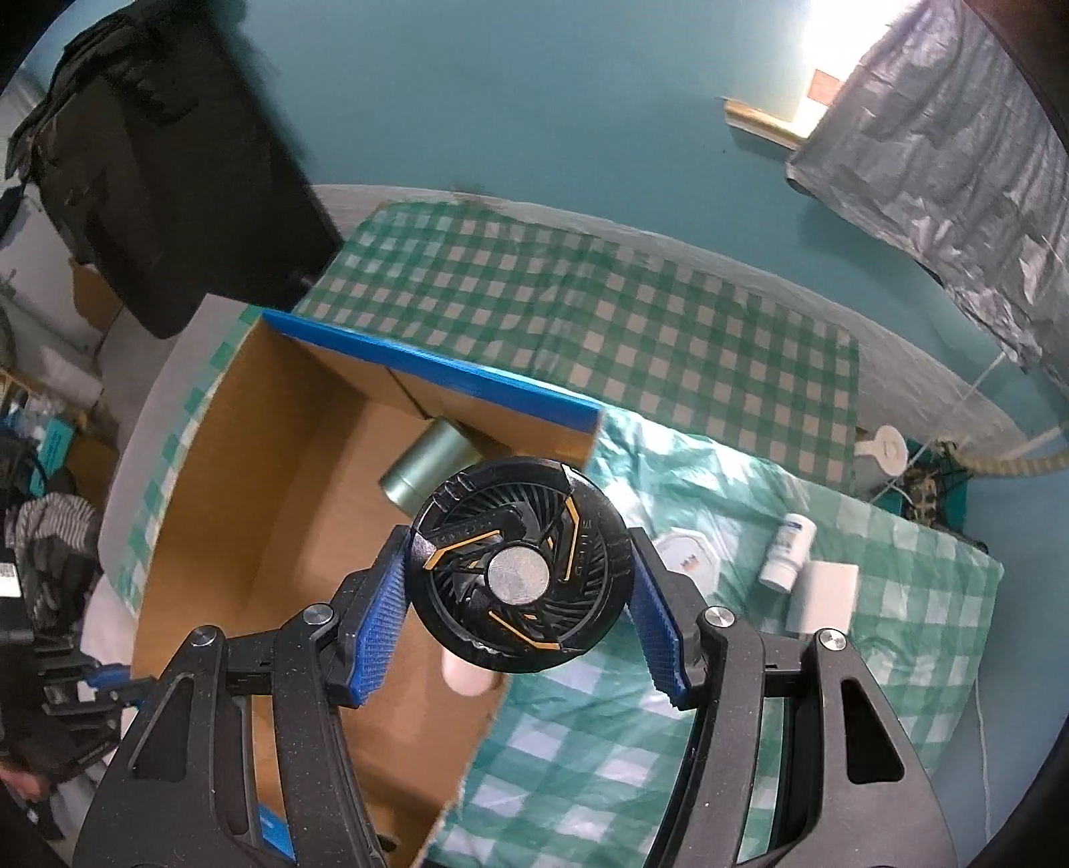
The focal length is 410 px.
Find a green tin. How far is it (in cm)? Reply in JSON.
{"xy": [430, 471], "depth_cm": 24.9}
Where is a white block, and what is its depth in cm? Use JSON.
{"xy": [823, 595], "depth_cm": 20.1}
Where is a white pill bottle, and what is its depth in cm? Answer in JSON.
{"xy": [788, 551], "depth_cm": 21.8}
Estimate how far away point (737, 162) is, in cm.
46.7
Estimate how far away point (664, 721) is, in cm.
21.2
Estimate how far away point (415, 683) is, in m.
0.240
